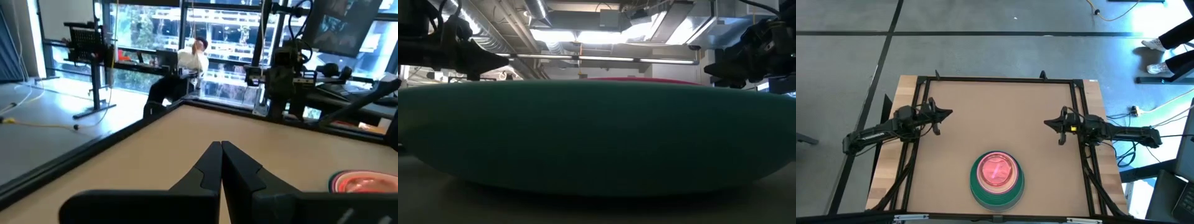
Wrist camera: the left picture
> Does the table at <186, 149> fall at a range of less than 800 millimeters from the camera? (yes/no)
Yes.
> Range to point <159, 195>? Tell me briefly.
In this image, the depth of point <159, 195> is roughly 3.4 centimeters.
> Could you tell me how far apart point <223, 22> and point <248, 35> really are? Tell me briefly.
The distance separating point <223, 22> and point <248, 35> is roughly 43.7 centimeters.
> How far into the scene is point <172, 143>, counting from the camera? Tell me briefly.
The z-distance from the camera to point <172, 143> is 51.3 centimeters.
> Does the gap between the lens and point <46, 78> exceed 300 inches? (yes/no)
No.
